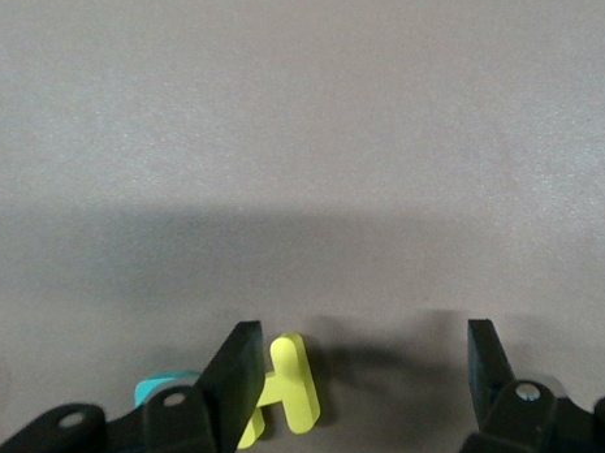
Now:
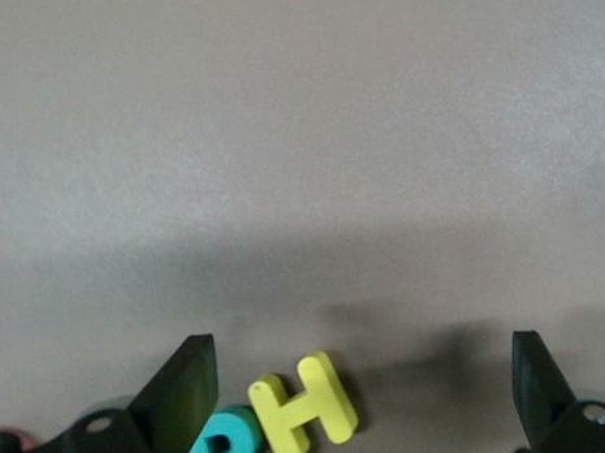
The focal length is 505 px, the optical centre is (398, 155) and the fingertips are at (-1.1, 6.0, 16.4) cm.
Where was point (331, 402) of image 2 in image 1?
[297, 389]
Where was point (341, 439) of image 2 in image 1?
[301, 429]
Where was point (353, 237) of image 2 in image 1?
[354, 222]
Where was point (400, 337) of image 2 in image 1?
[373, 328]
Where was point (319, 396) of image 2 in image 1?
[286, 380]
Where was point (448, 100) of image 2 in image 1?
[482, 103]
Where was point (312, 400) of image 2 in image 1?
[279, 383]
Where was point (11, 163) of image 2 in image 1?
[10, 71]
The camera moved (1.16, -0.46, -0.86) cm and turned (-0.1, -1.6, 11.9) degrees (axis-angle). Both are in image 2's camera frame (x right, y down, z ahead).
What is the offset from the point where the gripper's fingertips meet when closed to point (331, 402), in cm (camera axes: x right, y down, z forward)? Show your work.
Match in image 1: (297, 389)
Lens distortion: small
With the camera's turn undone = (297, 389) rotated by (0.1, 1.6, -11.9) degrees = (362, 401)
Shift in x = 362 − 331 = 31 px
Pixels from centre = 362 − 398 = -36 px
Depth = (focal length × move right − pixels from centre × move ahead) / shift = (505 × 1.16 − (-36) × (-0.86)) / 31 = (585.8 − 30.96) / 31 = 554.84 / 31 = 17.9 cm
Right of the camera = (x − centre x) × depth / focal length = (331 − 398) × 17.9 / 505 = -2.4 cm
Down from the camera = (y − centre y) × depth / focal length = (402 − 155) × 17.9 / 505 = 8.8 cm
From the fingertips = (right, down, depth) − fingertips = (-2.4, 8.8, 17.9) − (-1.1, 6.0, 16.4) = (-1.3, 2.8, 1.5) cm
Between the fingers? no
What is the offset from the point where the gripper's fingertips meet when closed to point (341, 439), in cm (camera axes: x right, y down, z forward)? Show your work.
Match in image 1: (301, 429)
Lens distortion: small
With the camera's turn undone = (301, 429) rotated by (0.1, 1.6, -11.9) degrees = (374, 440)
Shift in x = 374 − 341 = 33 px
Pixels from centre = 374 − 398 = -24 px
Depth = (focal length × move right − pixels from centre × move ahead) / shift = (505 × 1.16 − (-24) × (-0.86)) / 33 = (585.8 − 20.64) / 33 = 565.16 / 33 = 17.1 cm
Right of the camera = (x − centre x) × depth / focal length = (341 − 398) × 17.1 / 505 = -1.9 cm
Down from the camera = (y − centre y) × depth / focal length = (439 − 155) × 17.1 / 505 = 9.6 cm
From the fingertips = (right, down, depth) − fingertips = (-1.9, 9.6, 17.1) − (-1.1, 6.0, 16.4) = (-0.8, 3.6, 0.7) cm
Between the fingers? no
